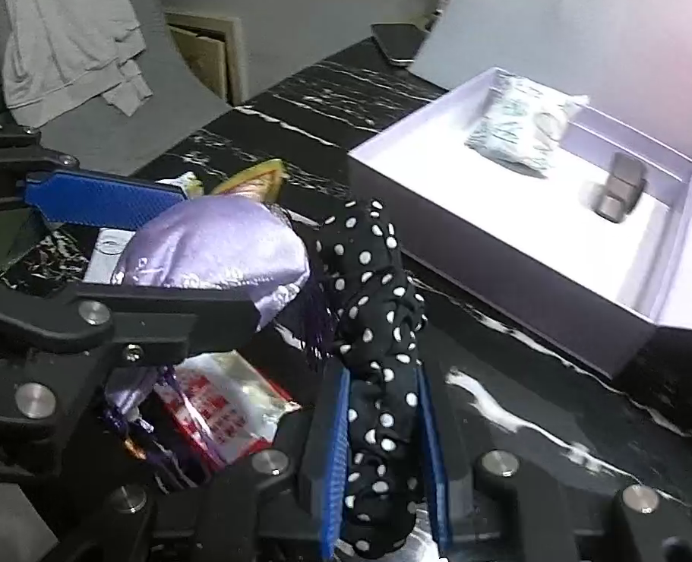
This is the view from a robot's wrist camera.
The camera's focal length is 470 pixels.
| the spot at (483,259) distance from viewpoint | 0.27 meters |
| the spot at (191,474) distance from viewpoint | 0.23 meters |
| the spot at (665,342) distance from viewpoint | 0.21 meters |
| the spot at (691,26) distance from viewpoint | 0.28 meters |
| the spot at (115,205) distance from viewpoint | 0.14 meters |
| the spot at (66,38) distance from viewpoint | 0.72 meters |
